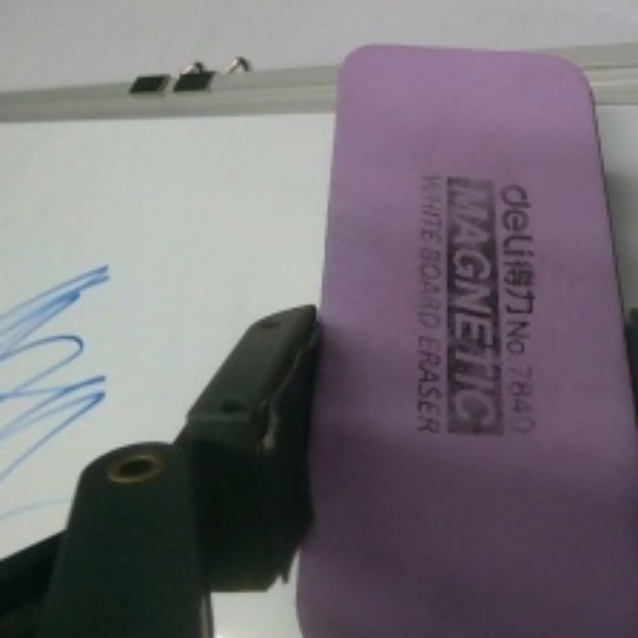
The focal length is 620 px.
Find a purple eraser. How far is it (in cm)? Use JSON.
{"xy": [479, 548], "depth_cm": 8.0}
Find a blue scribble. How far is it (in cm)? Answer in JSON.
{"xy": [35, 405], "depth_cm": 19.7}
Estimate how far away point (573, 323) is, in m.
0.09
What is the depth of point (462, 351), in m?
0.09
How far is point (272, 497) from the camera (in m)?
0.07
